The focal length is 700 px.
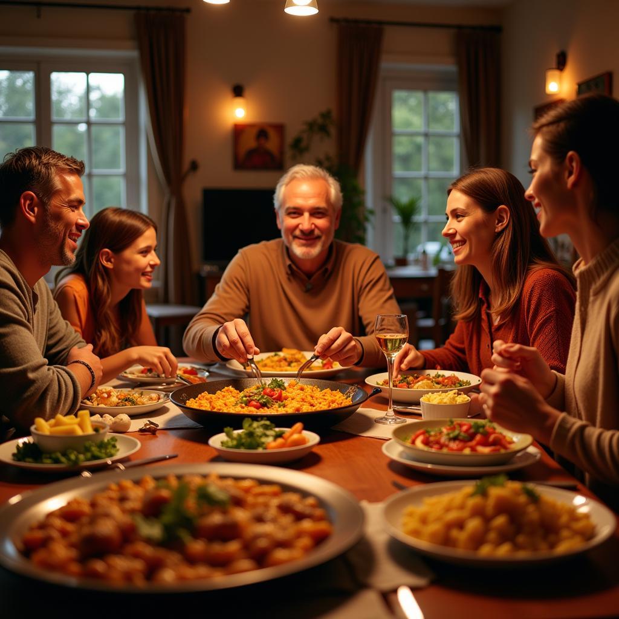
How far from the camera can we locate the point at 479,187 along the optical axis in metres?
2.19

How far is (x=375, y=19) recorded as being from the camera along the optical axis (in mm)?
6574

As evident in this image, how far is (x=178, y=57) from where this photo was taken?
6168mm

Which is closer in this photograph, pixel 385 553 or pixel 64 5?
pixel 385 553

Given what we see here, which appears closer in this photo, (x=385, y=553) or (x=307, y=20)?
(x=385, y=553)

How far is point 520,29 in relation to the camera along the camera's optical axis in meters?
6.45

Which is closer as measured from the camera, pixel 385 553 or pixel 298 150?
pixel 385 553

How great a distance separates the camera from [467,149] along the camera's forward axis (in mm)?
6820

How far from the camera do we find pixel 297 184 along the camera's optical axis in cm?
294

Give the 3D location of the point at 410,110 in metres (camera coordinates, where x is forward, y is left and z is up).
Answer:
(7.00, -1.01, 2.00)

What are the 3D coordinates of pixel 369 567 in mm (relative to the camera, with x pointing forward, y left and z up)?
(914, -79, -338)

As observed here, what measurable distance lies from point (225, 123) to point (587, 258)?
5.41m

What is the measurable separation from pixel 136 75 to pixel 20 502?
19.9ft

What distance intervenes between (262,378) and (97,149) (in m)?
5.07

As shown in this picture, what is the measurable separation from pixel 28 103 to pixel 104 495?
610 cm

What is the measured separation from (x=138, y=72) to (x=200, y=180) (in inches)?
43.9

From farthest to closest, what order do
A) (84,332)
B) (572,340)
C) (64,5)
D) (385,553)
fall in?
1. (64,5)
2. (84,332)
3. (572,340)
4. (385,553)

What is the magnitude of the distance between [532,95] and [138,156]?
366 centimetres

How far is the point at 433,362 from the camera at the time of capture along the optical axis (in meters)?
2.27

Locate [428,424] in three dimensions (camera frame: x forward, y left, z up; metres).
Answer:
(1.43, -0.25, -0.24)

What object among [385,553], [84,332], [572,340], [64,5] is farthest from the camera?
[64,5]

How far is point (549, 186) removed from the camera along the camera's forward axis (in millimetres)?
1402

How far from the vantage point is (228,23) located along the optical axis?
20.7 feet
